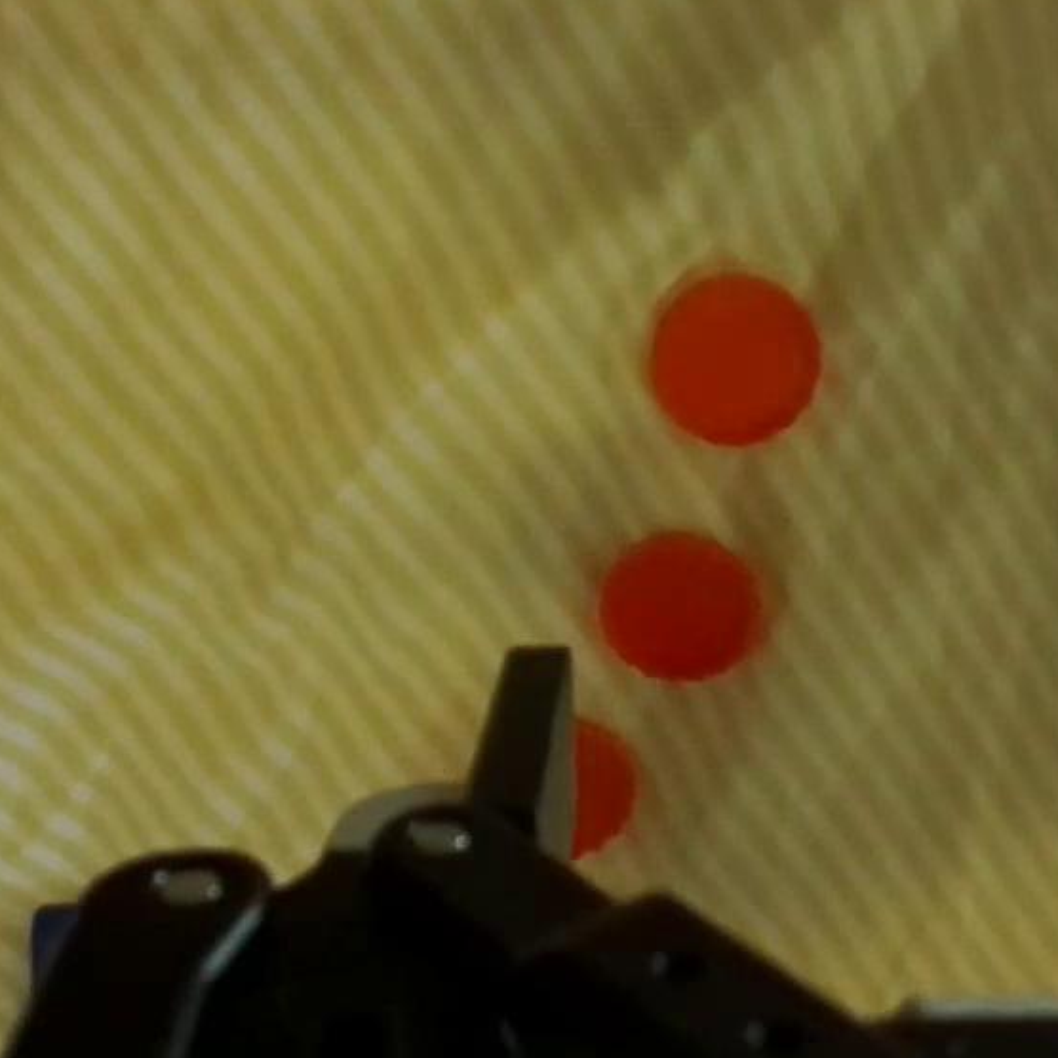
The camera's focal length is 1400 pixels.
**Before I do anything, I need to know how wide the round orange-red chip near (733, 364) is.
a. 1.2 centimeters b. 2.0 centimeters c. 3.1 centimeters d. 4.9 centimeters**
c. 3.1 centimeters

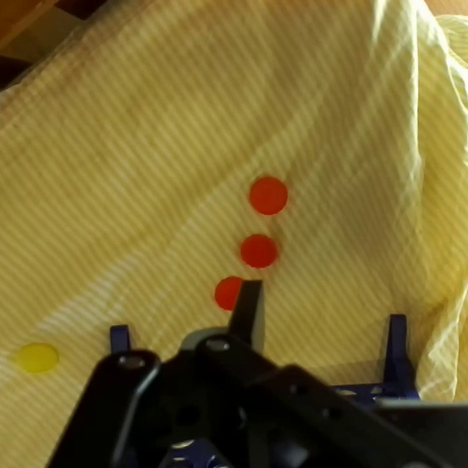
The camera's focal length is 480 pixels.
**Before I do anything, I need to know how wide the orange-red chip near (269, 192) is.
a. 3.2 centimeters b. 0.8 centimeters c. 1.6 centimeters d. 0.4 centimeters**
a. 3.2 centimeters

